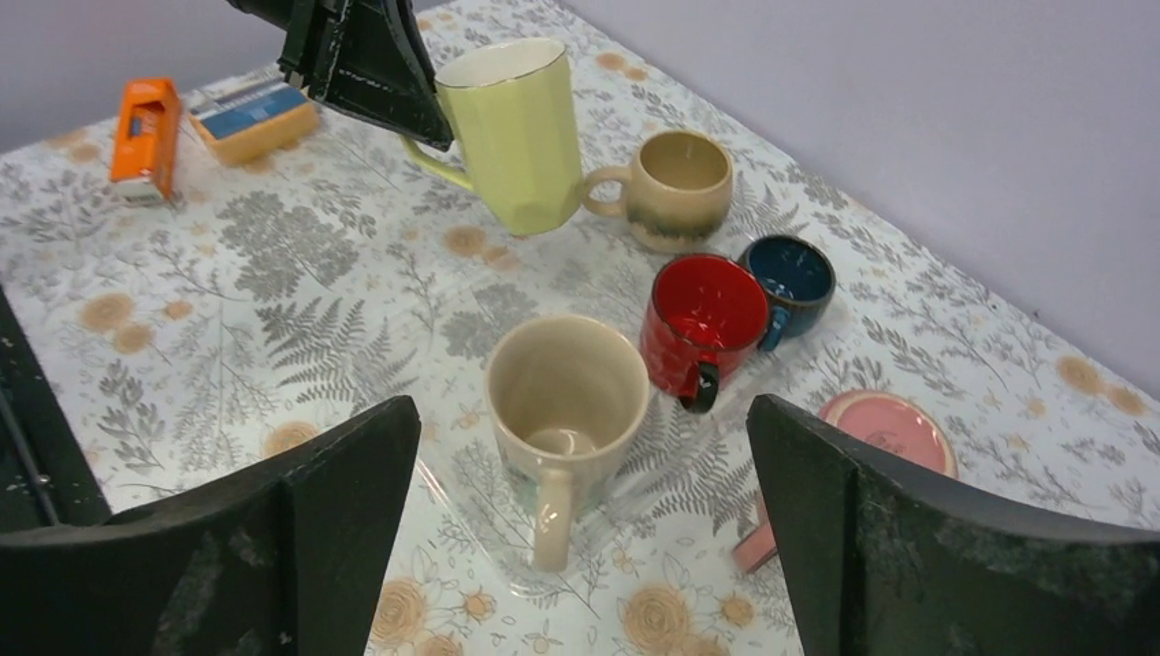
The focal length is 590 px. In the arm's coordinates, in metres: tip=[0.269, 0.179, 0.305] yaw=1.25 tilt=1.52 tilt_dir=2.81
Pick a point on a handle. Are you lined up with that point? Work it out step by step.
Handle: at (553, 504)
Spot straight below the gripper: (549, 633)
Gap right in the picture ~ -0.002 m
Gap up in the picture ~ 0.038 m
Picture right, in the arm's axes = (cos(yaw), sin(yaw)) = (cos(1.25), sin(1.25)) = (0.315, 0.949)
Picture up, in the arm's axes = (-sin(yaw), cos(yaw)) = (-0.949, 0.315)
Move = gap right * picture right + gap up * picture up = -0.002 * (0.315, 0.949) + 0.038 * (-0.949, 0.315) = (-0.037, 0.010) m
Goal = tip + move = (0.269, 0.179) + (-0.037, 0.010) = (0.232, 0.189) m
Distance to move = sqrt((-0.037)**2 + 0.010**2) = 0.038 m
Lined up (within 0.02 m)? 0.038 >= 0.02, so no
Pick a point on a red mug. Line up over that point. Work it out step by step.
Red mug: at (706, 317)
Spot straight below the gripper: (549, 633)
Gap right in the picture ~ 0.125 m
Gap up in the picture ~ 0.240 m
Picture right, in the arm's axes = (cos(yaw), sin(yaw)) = (cos(1.25), sin(1.25)) = (0.315, 0.949)
Picture up, in the arm's axes = (-sin(yaw), cos(yaw)) = (-0.949, 0.315)
Move = gap right * picture right + gap up * picture up = 0.125 * (0.315, 0.949) + 0.240 * (-0.949, 0.315) = (-0.188, 0.194) m
Goal = tip + move = (0.269, 0.179) + (-0.188, 0.194) = (0.081, 0.373) m
Distance to move = sqrt((-0.188)**2 + 0.194**2) = 0.270 m
Lined up to begin with (within 0.02 m)? 0.270 >= 0.02, so no
